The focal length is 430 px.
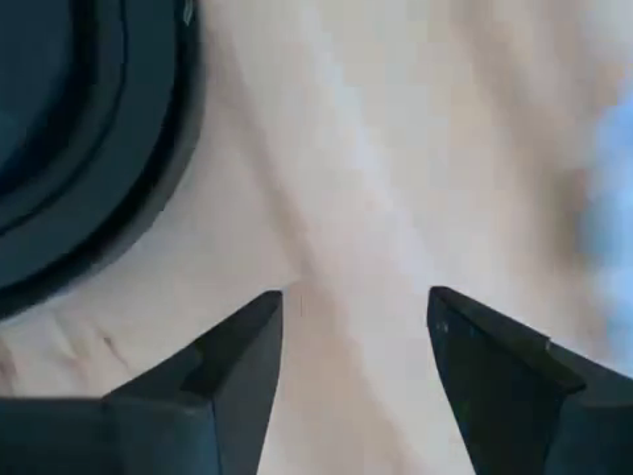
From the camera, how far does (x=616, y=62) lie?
0.21 m

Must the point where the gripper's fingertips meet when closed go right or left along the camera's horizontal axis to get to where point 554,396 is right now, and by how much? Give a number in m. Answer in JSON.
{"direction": "right", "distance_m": 0.022}

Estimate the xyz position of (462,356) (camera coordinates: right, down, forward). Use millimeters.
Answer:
(30, 24, 86)

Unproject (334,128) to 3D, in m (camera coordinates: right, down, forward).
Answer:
(0.008, -0.048, 0.191)

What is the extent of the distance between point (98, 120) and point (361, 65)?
0.373 ft

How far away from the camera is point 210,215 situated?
0.594ft

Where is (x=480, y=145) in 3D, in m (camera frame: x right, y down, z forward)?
(0.078, -0.043, 0.202)

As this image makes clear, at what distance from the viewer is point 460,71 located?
7.94 inches

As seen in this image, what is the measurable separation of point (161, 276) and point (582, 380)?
15.5cm

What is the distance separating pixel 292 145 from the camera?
18.8cm

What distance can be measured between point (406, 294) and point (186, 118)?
0.12 meters

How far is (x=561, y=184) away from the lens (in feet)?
0.68

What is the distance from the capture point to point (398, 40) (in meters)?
0.20

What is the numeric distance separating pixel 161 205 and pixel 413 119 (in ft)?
0.39

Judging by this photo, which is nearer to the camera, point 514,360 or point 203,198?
point 514,360

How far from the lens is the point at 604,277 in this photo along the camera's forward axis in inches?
8.24

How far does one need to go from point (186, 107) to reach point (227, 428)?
0.14m

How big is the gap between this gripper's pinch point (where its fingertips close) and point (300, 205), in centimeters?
8.7

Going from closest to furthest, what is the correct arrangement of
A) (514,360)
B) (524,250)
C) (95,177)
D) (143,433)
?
(143,433), (514,360), (95,177), (524,250)

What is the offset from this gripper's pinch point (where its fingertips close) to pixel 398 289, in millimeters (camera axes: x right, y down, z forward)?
(26, 5, 84)

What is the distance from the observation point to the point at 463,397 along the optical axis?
8.6cm

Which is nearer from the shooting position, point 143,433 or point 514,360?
point 143,433

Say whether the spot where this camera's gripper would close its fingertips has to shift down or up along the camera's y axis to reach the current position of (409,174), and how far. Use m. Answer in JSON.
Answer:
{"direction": "up", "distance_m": 0.048}

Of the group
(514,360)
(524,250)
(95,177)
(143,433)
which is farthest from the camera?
(524,250)

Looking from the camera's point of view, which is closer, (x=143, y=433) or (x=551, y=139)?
(x=143, y=433)

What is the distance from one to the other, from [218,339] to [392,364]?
133 mm

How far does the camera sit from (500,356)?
0.237 feet
